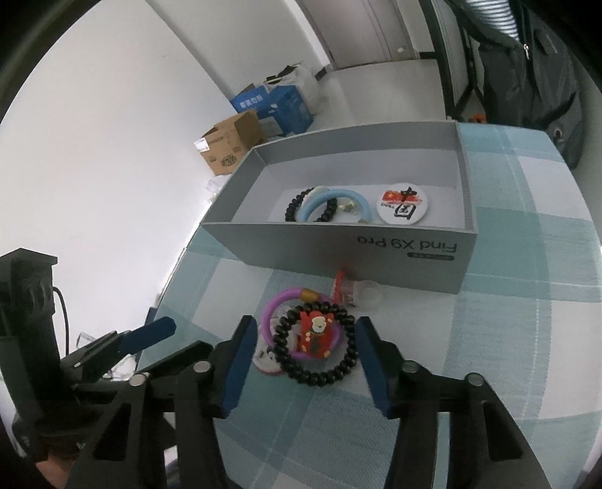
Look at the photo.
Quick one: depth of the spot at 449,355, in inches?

4.1 inches

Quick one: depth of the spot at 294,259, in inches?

6.3 inches

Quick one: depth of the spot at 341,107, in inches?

47.4 inches

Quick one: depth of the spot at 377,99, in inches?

43.3 inches

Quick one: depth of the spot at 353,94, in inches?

49.3 inches

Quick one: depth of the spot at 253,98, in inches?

37.5 inches

